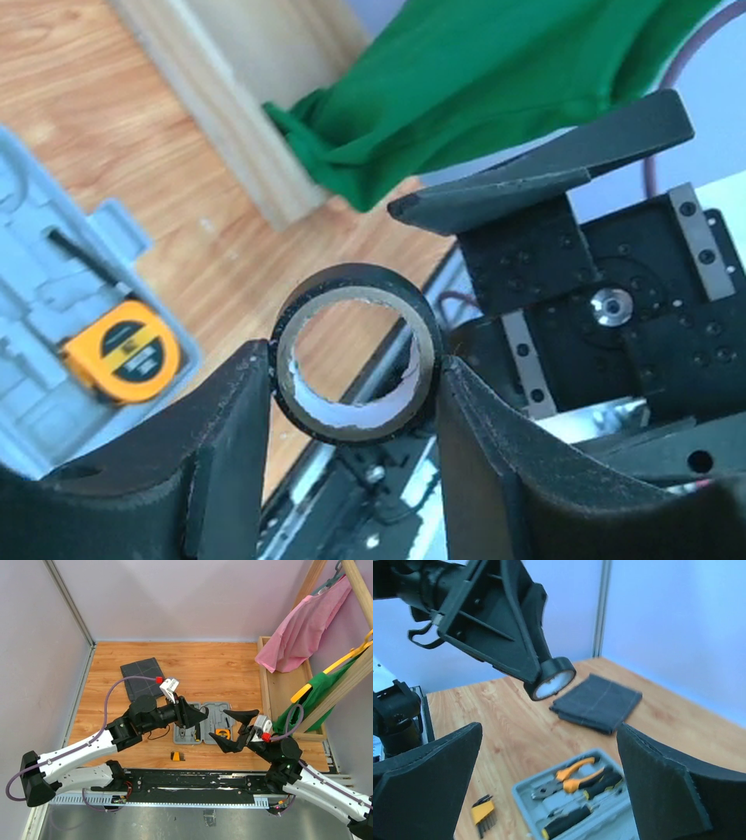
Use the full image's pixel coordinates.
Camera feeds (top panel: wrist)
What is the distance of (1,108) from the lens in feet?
1.29

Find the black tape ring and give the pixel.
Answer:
(356, 278)

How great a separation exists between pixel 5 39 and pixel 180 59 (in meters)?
0.12

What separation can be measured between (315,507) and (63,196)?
10.96 inches

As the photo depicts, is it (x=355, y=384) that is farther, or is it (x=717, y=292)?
(x=355, y=384)

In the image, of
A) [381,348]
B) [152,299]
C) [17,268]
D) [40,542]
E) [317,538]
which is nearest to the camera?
[40,542]

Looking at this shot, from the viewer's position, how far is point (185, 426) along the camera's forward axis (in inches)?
3.61

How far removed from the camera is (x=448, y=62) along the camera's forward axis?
40.8 centimetres

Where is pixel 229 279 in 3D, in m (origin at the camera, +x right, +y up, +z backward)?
(-0.112, 0.001, -0.472)

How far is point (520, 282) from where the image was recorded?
25.2 cm

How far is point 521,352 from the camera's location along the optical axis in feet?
0.83

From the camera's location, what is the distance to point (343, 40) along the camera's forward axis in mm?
659

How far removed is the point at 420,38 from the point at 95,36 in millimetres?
256

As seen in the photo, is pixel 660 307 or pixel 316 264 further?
pixel 316 264

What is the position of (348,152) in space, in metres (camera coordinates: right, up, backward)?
(-0.020, 0.101, -0.488)

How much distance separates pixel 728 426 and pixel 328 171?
37.0 centimetres

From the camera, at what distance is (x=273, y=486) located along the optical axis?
0.10m

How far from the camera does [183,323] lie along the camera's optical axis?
1.408 feet
